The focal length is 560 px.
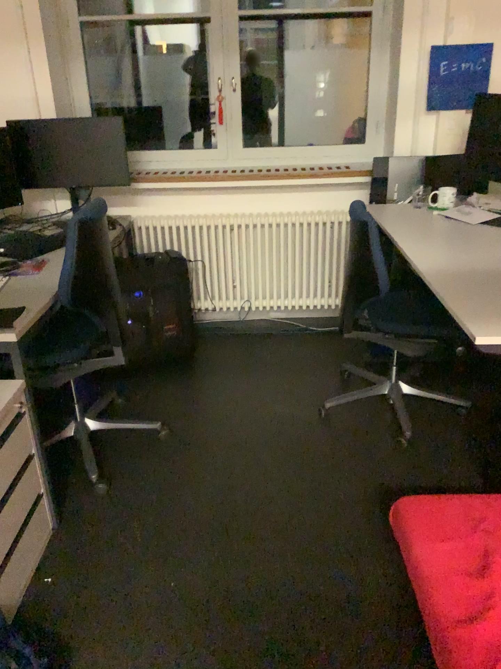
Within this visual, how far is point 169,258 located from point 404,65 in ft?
5.26

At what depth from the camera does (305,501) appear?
206 cm

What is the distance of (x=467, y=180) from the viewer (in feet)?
8.55

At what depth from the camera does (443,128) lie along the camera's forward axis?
284 cm

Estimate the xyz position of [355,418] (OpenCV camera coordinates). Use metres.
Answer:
(0.49, 0.42, 2.56)

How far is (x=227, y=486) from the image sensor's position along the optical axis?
215 cm

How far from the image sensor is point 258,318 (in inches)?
137

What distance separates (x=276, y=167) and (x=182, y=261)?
792 mm

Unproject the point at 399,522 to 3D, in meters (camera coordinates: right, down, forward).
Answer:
(0.40, 0.52, 1.47)

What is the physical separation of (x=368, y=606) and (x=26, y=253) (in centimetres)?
185

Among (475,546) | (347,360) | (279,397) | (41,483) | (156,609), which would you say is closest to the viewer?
(475,546)

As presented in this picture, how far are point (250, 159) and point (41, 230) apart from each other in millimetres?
1303

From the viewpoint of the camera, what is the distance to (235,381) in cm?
289

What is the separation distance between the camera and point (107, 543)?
1.89 m

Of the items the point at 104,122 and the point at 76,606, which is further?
the point at 104,122

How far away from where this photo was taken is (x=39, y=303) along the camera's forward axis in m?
1.88

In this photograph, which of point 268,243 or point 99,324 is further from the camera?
point 268,243

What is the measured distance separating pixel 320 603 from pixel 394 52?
106 inches

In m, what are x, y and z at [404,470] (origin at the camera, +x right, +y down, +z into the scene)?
(0.61, 0.57, 2.20)

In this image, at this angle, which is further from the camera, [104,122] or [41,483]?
[104,122]

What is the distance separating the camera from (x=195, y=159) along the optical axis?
3.20 meters

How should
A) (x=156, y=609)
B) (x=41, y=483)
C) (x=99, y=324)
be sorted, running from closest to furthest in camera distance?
(x=156, y=609) < (x=41, y=483) < (x=99, y=324)

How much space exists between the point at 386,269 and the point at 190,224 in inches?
50.7
